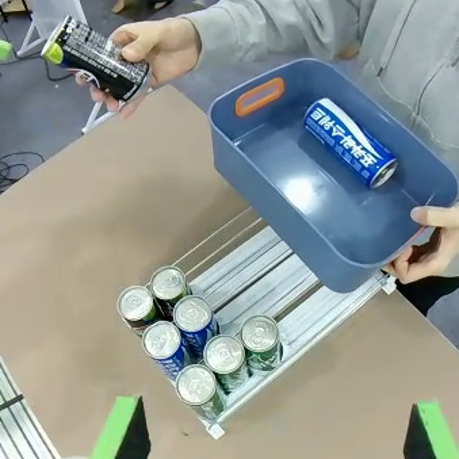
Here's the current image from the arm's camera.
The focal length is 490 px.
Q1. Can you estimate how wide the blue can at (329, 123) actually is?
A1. Roughly 4.8 cm.

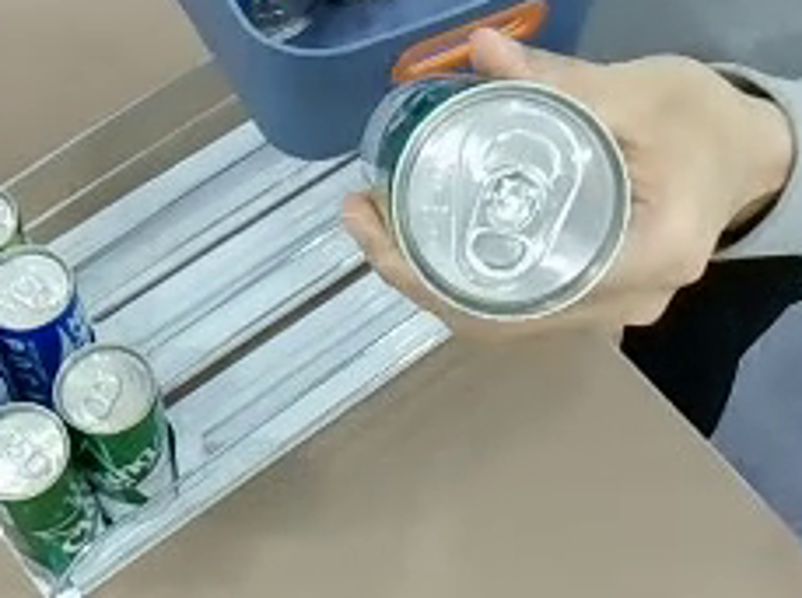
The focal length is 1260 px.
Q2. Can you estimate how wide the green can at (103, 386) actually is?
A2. Roughly 4.8 cm.

